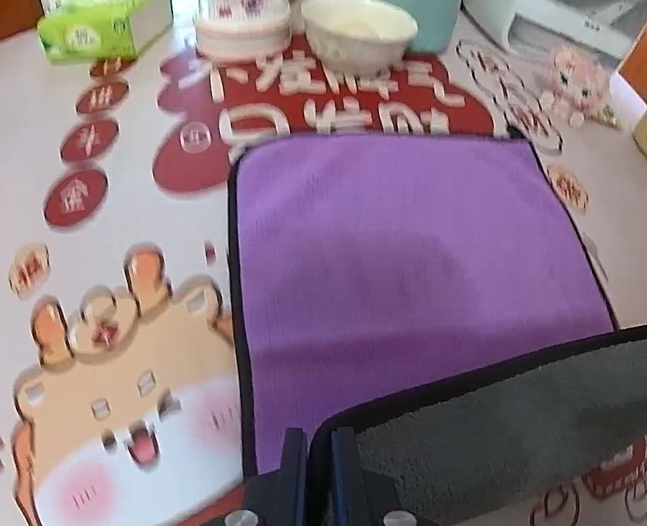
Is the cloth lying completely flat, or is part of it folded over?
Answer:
Part of it is folded over
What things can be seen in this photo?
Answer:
A cloth with a dark underside held by a gripper, a bowl, a green packet, a round pink and white container, a teal container and a small pink figure are on a printed table cover.
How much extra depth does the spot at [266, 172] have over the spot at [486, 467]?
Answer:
174 millimeters
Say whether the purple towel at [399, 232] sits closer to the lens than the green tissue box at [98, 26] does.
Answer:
Yes
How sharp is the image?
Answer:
Somewhat soft and blurry
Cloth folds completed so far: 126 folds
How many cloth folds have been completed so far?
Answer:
126 folds have been completed so far.
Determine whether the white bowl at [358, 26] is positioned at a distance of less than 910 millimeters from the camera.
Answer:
Yes
